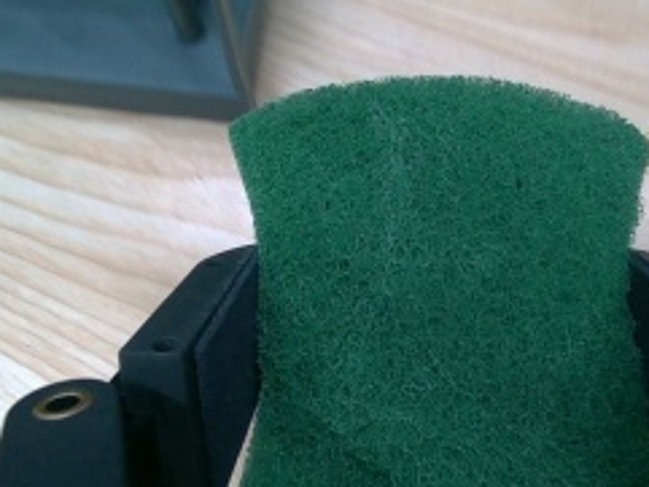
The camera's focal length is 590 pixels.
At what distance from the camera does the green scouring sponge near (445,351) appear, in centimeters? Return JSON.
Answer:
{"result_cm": 8.1}
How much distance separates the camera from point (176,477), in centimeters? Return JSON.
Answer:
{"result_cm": 7.1}
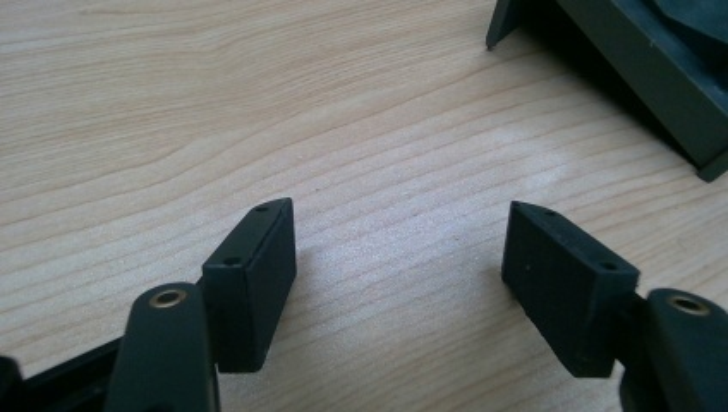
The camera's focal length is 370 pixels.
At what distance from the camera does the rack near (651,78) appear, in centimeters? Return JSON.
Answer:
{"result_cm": 12.1}
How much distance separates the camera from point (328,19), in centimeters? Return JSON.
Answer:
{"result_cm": 16.8}
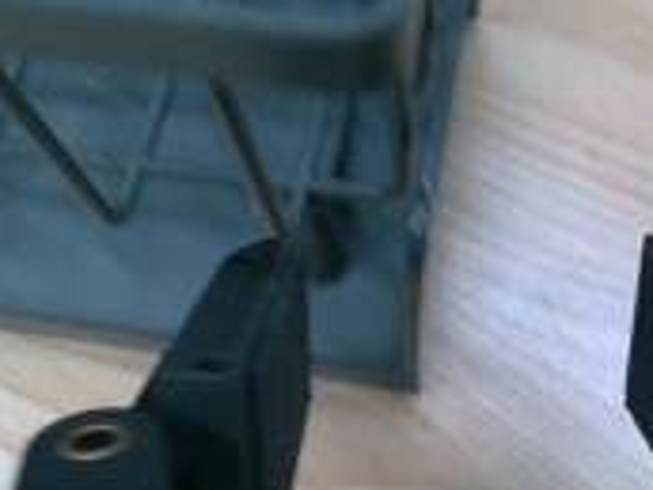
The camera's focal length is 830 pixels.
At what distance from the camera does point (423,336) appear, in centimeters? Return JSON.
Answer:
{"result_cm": 16.5}
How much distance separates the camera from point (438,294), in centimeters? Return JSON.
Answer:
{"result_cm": 16.9}
